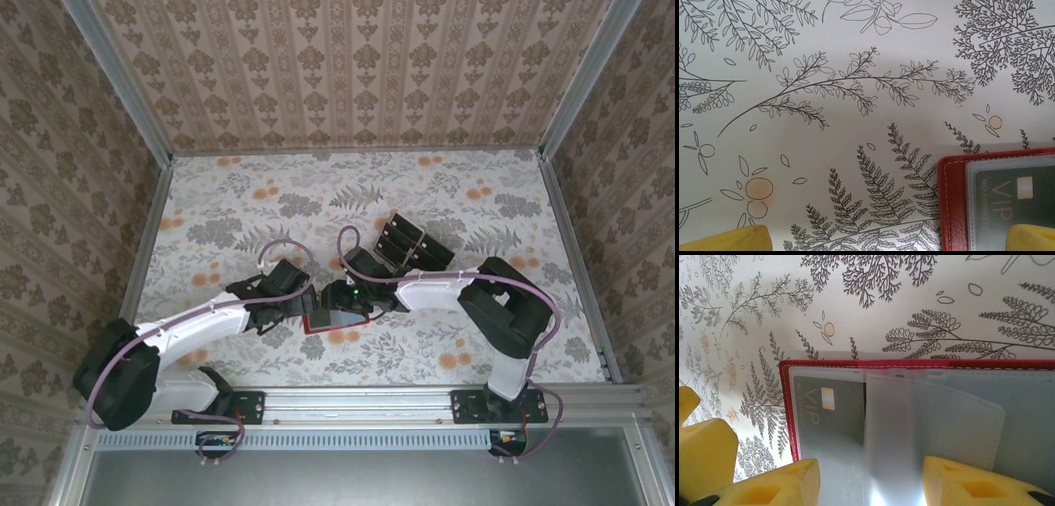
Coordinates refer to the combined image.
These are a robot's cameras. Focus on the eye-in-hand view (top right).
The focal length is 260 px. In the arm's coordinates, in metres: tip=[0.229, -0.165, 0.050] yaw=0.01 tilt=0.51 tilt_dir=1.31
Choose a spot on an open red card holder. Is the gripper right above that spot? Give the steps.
Open red card holder: at (951, 247)
Spot straight below the gripper: (886, 211)
Error right in the image ~ 0.031 m
Error up in the image ~ -0.017 m
Image right, in the arm's axes = (cos(yaw), sin(yaw)) = (cos(0.01), sin(0.01)) = (1.000, 0.010)
Image up, in the arm's axes = (-sin(yaw), cos(yaw)) = (-0.010, 1.000)
Move = error right * image right + error up * image up = 0.031 * (1.000, 0.010) + (-0.017) * (-0.010, 1.000) = (0.031, -0.017) m
Target = tip + move = (0.229, -0.165) + (0.031, -0.017) = (0.260, -0.182) m
Length of the move = sqrt(0.031**2 + (-0.017)**2) = 0.035 m
Lined up (within 0.02 m)? 0.035 >= 0.02, so no
